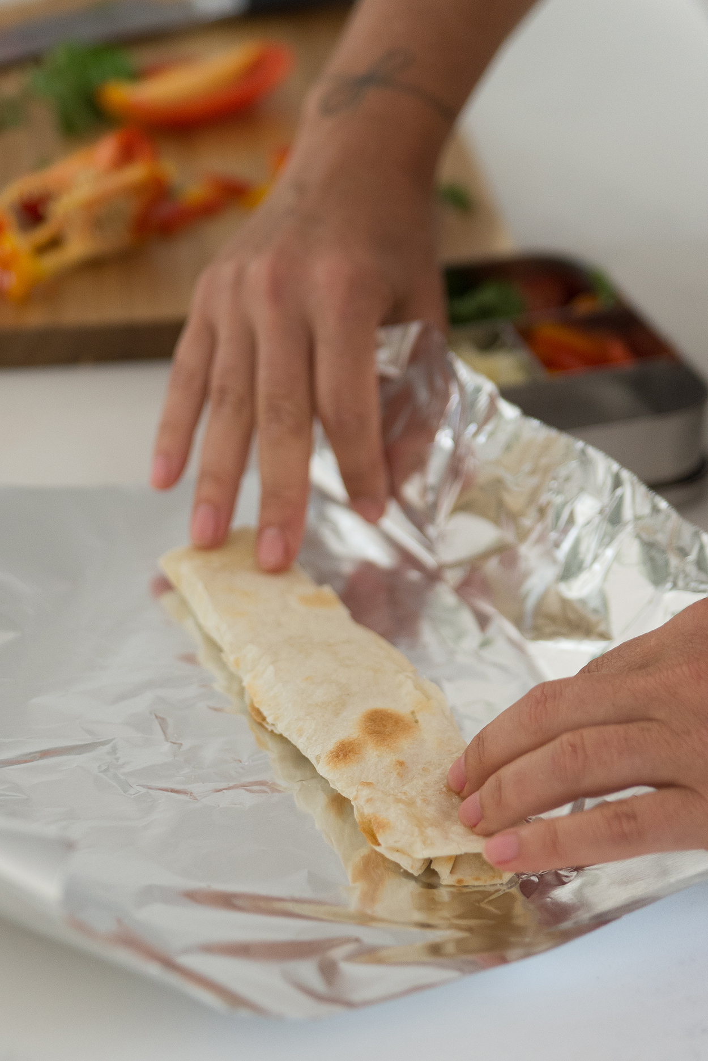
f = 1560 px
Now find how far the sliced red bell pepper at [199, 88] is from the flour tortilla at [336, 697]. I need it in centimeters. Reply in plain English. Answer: Roughly 55.9 centimetres.
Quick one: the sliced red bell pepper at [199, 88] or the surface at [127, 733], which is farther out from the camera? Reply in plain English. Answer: The sliced red bell pepper at [199, 88] lies farther out.
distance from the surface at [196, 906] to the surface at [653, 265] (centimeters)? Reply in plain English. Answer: About 47.7 centimetres.
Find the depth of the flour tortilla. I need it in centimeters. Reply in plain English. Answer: It's about 53.2 centimetres away.
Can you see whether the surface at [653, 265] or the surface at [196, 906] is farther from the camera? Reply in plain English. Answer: The surface at [653, 265] lies farther out.
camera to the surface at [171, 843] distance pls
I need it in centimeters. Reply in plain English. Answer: It's about 49.1 centimetres away.
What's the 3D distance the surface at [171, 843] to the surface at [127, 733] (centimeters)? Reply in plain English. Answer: About 5.2 centimetres apart.
